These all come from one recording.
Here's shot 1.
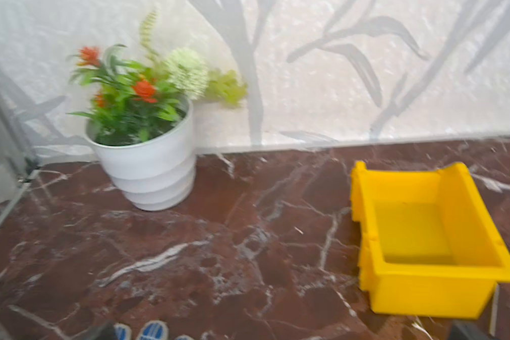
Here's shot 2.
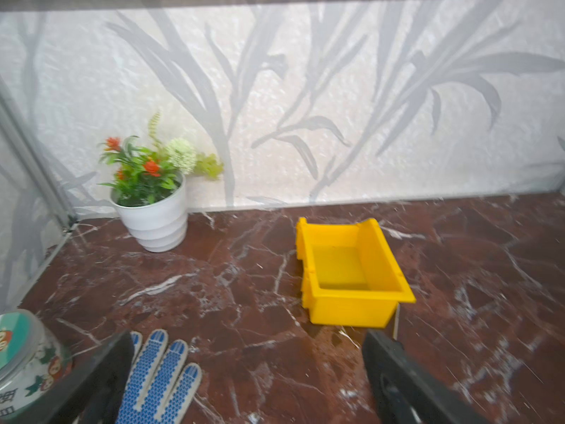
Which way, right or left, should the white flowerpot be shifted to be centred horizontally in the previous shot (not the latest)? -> Right.
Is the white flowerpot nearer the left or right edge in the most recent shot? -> Left.
